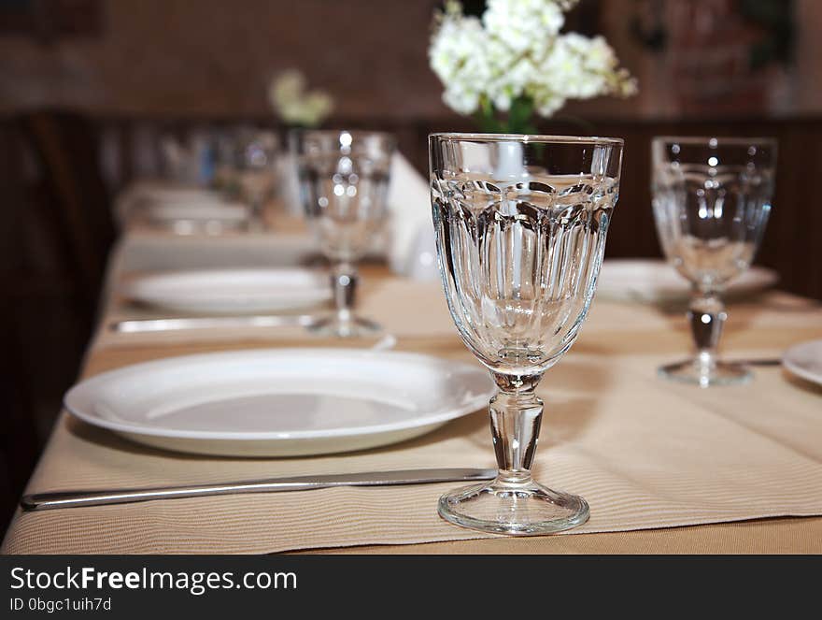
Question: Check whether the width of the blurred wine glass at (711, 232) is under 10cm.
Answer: Yes

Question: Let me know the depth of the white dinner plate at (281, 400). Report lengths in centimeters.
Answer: About 90.2cm

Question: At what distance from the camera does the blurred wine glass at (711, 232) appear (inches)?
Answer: About 40.0in

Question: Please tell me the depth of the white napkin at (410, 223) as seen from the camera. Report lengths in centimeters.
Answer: About 147.0cm

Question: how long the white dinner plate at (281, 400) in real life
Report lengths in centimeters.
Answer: About 23.3cm

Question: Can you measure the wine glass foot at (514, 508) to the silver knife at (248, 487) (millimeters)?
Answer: About 122mm

